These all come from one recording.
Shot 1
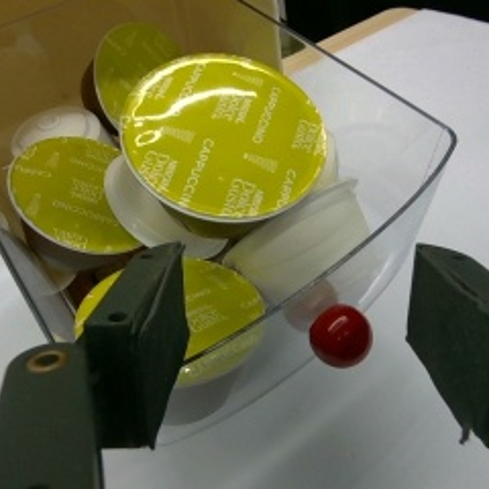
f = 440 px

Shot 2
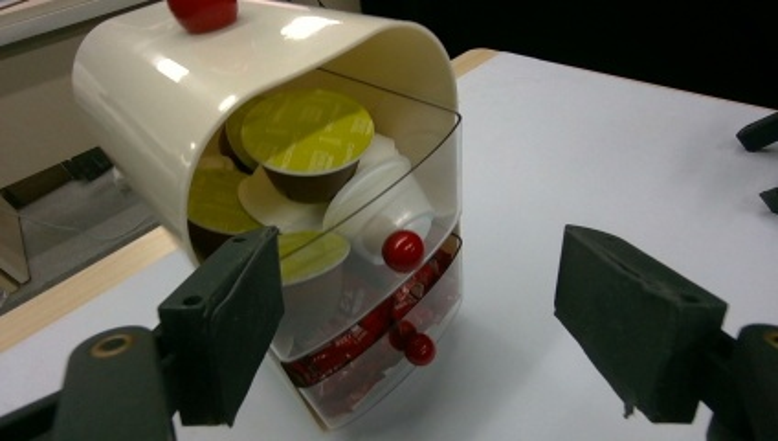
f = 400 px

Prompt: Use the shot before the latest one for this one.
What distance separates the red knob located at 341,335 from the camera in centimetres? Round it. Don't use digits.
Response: eleven centimetres

